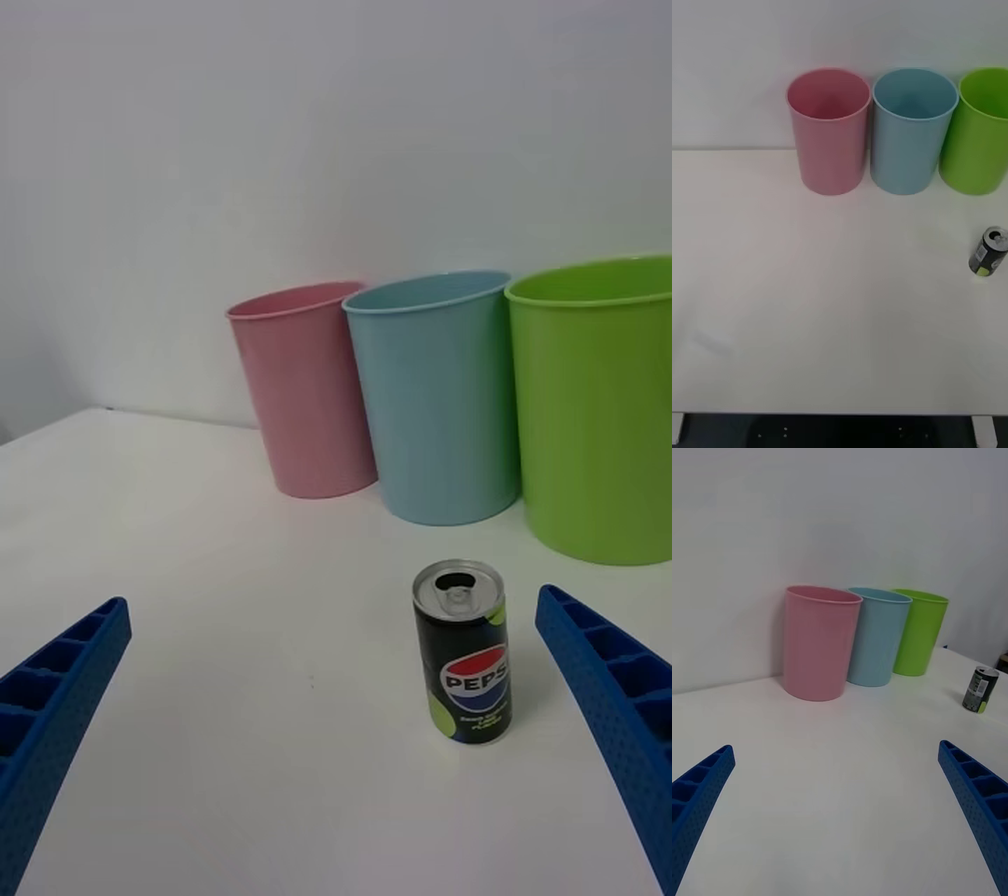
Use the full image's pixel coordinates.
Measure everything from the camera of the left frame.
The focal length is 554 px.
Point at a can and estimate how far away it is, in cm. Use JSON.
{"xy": [463, 651], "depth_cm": 30.1}
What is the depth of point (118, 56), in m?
0.721
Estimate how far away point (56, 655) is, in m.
0.120
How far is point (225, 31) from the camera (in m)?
0.618
